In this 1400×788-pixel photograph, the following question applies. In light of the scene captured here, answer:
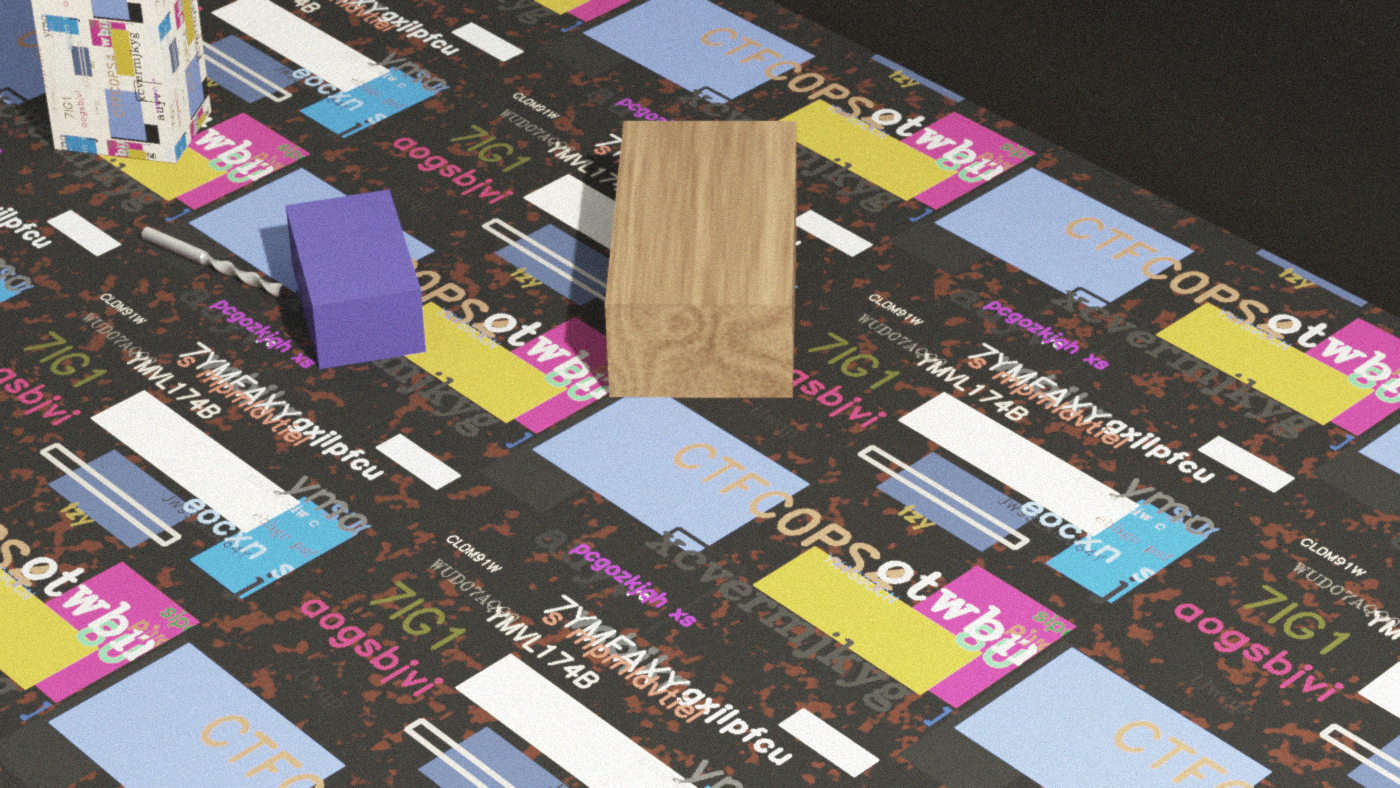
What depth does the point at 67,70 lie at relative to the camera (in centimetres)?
121.8

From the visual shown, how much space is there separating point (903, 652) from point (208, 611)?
0.21 meters

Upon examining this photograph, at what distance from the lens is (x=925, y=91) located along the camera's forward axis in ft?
4.14

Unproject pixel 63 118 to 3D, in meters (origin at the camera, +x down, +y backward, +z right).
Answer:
(-0.100, -1.231, -0.231)

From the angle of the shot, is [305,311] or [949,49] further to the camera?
[949,49]

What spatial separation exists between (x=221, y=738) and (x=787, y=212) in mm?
275

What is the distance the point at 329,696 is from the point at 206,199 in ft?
0.91

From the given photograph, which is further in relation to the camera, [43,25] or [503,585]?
[43,25]

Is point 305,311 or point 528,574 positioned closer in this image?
point 528,574

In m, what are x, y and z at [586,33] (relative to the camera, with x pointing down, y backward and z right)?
(-0.138, -1.301, -0.044)

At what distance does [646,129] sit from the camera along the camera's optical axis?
117.4cm

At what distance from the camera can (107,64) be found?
1.21 m

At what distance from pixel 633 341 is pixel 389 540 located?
10.7 centimetres

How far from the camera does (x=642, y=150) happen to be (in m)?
1.16

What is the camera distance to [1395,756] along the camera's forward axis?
96.4 cm

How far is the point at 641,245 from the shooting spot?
3.660 ft

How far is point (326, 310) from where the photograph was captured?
1.11 meters
